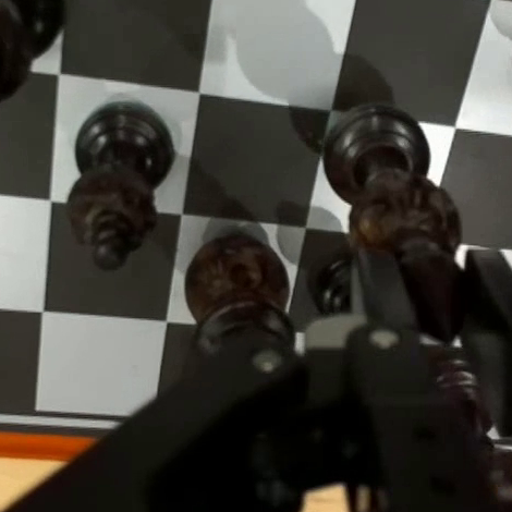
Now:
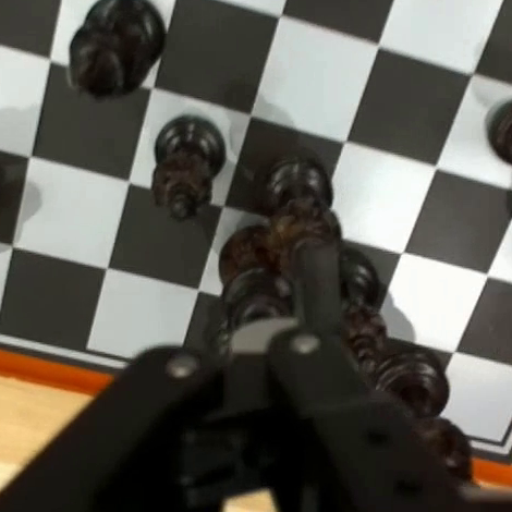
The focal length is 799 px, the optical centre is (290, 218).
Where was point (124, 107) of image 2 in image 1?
[24, 103]
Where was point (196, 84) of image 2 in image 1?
[117, 61]
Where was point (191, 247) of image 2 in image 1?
[147, 271]
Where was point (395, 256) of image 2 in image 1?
hidden
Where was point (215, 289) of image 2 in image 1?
[186, 318]
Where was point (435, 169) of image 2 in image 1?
[454, 130]
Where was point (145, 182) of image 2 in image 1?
[72, 199]
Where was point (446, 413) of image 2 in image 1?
hidden
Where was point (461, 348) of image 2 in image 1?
hidden
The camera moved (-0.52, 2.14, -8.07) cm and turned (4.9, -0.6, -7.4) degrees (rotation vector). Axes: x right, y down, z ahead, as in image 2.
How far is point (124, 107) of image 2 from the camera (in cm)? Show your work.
In image 1: (24, 103)
Lens distortion: small
Corrected for the turn = (24, 103) rotated by (-4.9, 0.6, 7.4) degrees = (48, 140)
Shift in x = 48 − 124 = -76 px
Pixels from centre = 48 − 290 = -242 px
Depth = (focal length × move right − pixels from centre × move ahead) / shift = (799 × (-0.52) − (-242) × (-8.07)) / (-76) = (-415.48 − 1952.94) / (-76) = -2368.42 / (-76) = 31.2 cm
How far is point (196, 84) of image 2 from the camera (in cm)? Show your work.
In image 1: (117, 61)
Lens distortion: small
Corrected for the turn = (117, 61) rotated by (-4.9, 0.6, 7.4) degrees = (145, 111)
Shift in x = 145 − 196 = -51 px
Pixels from centre = 145 − 290 = -145 px
Depth = (focal length × move right − pixels from centre × move ahead) / shift = (799 × (-0.52) − (-145) × (-8.07)) / (-51) = (-415.48 − 1170.15) / (-51) = -1585.63 / (-51) = 31.1 cm
